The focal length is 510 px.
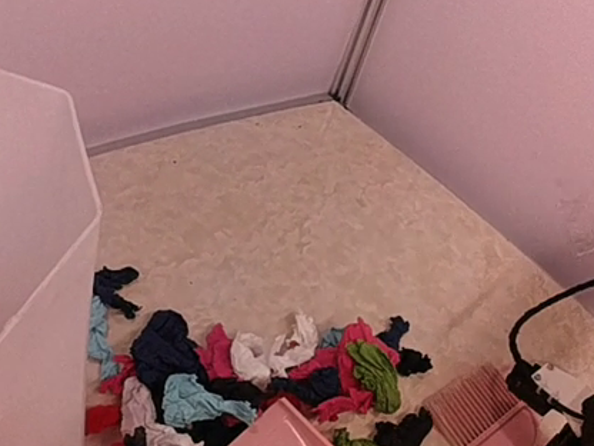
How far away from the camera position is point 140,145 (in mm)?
675

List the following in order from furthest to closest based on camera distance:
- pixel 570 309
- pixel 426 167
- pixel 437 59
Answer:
pixel 426 167
pixel 437 59
pixel 570 309

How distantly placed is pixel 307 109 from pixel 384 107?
0.528 feet

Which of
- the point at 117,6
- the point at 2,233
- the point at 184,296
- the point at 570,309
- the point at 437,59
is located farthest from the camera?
the point at 437,59

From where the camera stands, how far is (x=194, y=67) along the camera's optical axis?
704mm

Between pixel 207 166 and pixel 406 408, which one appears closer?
pixel 406 408

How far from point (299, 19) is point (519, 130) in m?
0.396

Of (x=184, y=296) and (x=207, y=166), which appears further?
(x=207, y=166)

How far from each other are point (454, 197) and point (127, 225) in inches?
19.88

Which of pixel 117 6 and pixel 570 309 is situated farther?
pixel 570 309

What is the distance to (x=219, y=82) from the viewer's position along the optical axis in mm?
757

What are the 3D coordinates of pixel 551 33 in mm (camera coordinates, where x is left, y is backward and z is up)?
(-376, -654, 289)

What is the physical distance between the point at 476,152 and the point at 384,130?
19.8cm

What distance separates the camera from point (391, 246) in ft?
2.134

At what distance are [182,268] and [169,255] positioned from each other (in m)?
0.022

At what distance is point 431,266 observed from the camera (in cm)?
64.3

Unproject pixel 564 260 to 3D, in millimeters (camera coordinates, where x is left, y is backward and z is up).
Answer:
(-439, -748, -57)

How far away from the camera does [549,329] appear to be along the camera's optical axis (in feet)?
2.008

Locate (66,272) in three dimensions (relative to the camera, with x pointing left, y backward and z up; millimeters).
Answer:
(74, -150, -15)

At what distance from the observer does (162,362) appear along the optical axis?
1.360ft

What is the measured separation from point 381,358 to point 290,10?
22.09 inches

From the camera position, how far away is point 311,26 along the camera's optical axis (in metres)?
0.812

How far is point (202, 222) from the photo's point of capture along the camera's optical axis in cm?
59.4
